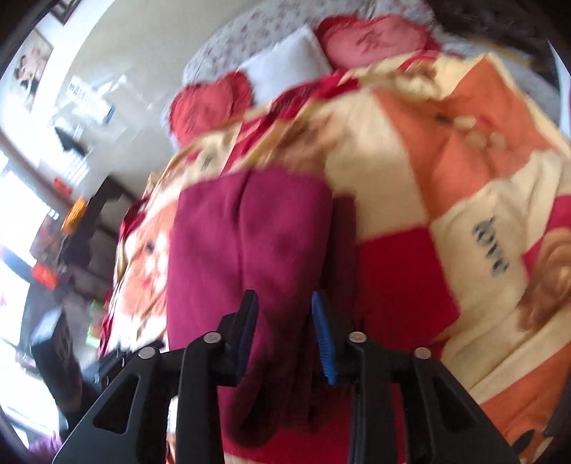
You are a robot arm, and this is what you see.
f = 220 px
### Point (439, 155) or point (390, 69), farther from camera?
point (390, 69)

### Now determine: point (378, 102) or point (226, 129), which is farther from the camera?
point (226, 129)

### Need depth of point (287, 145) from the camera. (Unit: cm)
26

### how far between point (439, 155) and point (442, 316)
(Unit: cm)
16

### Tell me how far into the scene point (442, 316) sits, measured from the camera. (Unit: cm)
12

